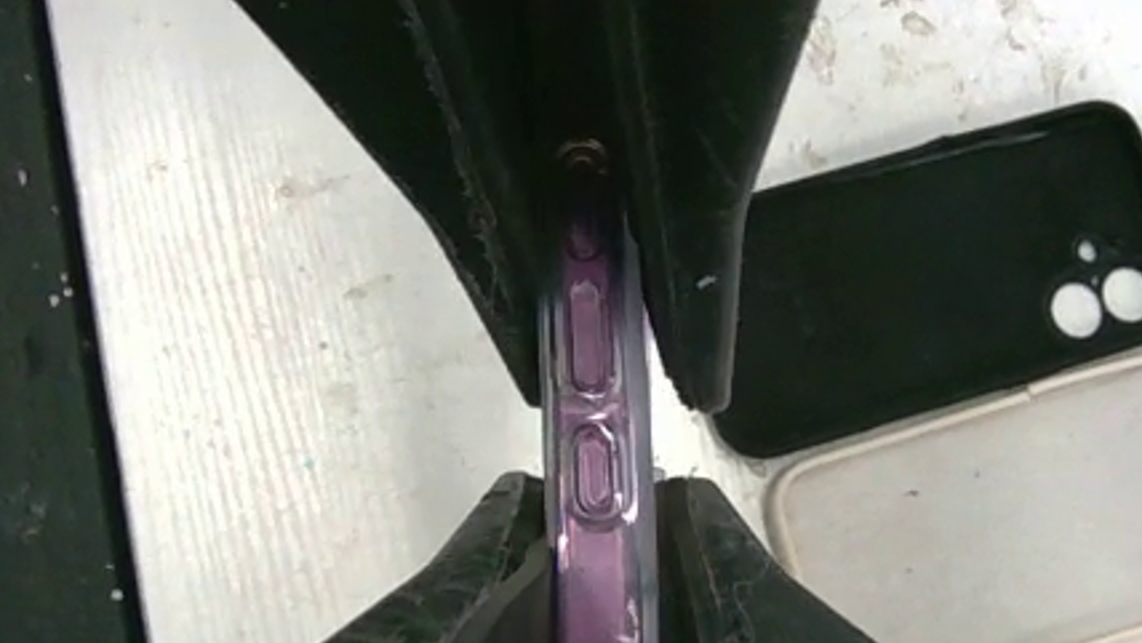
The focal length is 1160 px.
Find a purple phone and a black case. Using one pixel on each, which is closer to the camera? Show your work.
Purple phone: at (591, 332), depth ≈ 11.6 cm
Black case: at (913, 260), depth ≈ 34.7 cm
Comparison: 11.6 < 34.7
Closer to the camera: purple phone
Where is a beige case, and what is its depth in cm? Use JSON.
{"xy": [1063, 513], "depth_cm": 34.1}
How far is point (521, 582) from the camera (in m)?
0.103
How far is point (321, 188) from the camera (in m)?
0.341
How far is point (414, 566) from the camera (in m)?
0.329
